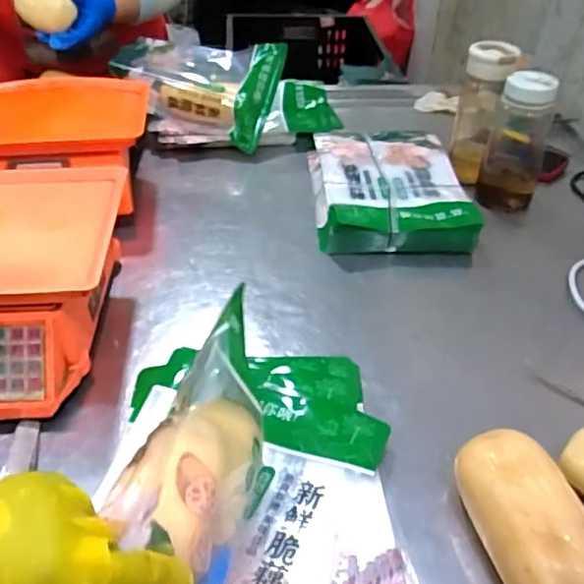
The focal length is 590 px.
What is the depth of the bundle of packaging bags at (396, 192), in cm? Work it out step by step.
Edge pixels: (315, 216), (483, 216)
Actual span ≈ 25.6 cm
Span in the image = 483 − 315 = 168 px
Distance = focal length × actual span / span in the image = 590 × 25.6 / 168 = 89.9 cm
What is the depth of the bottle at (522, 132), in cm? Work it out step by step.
Edge pixels: (535, 70), (499, 210)
Actual span ≈ 21.1 cm
Span in the image = √((535 − 499)² + (210 − 70)²) = 145 px
Distance = focal length × actual span / span in the image = 590 × 21.1 / 145 = 85.9 cm
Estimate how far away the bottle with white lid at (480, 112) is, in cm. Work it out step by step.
Edge pixels: (498, 40), (460, 183)
Actual span ≈ 22.5 cm
Span in the image = √((498 − 460)² + (183 − 40)²) = 148 px
Distance = focal length × actual span / span in the image = 590 × 22.5 / 148 = 89.7 cm
